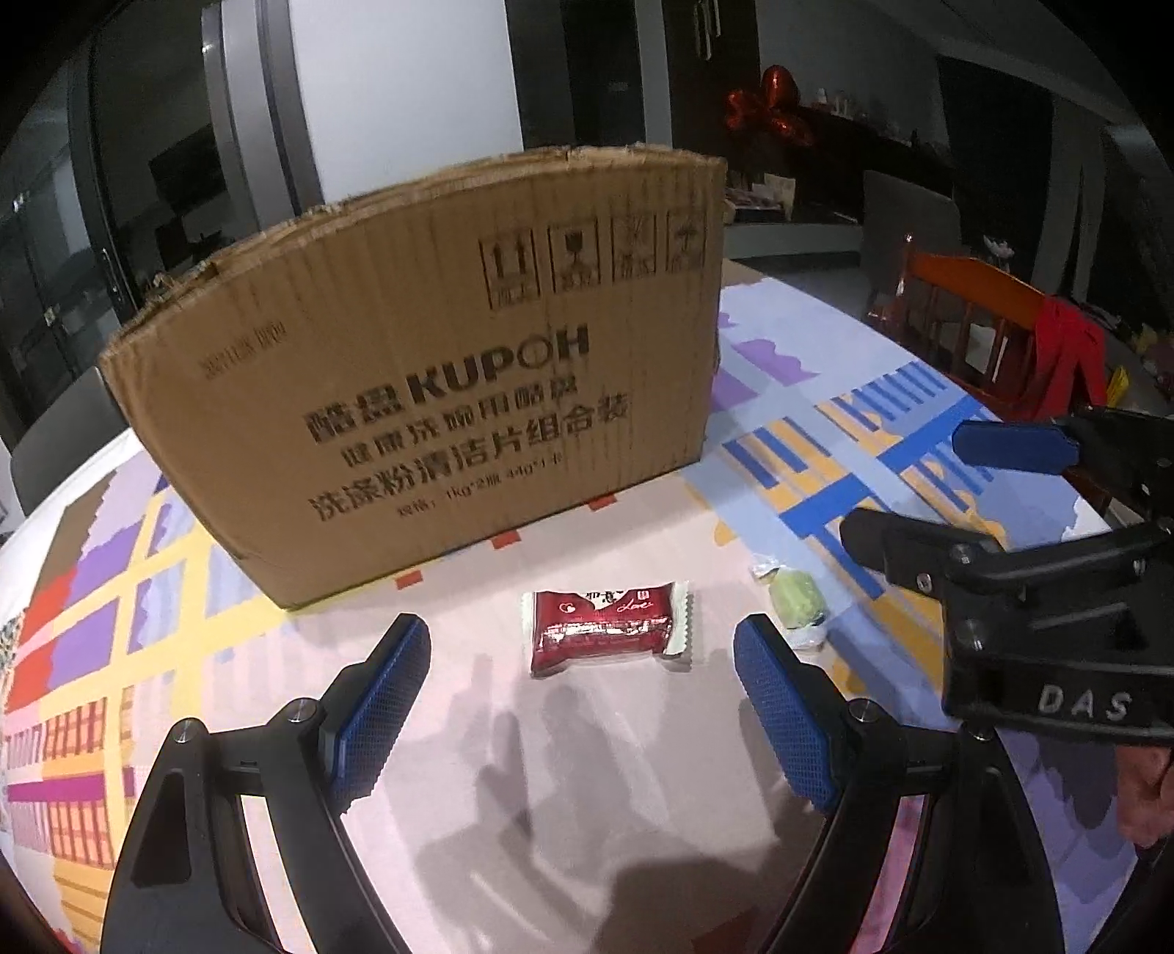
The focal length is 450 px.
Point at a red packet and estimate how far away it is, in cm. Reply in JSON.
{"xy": [607, 630], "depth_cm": 15.7}
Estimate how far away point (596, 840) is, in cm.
11.8
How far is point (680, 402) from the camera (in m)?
0.196
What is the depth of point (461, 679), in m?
0.164
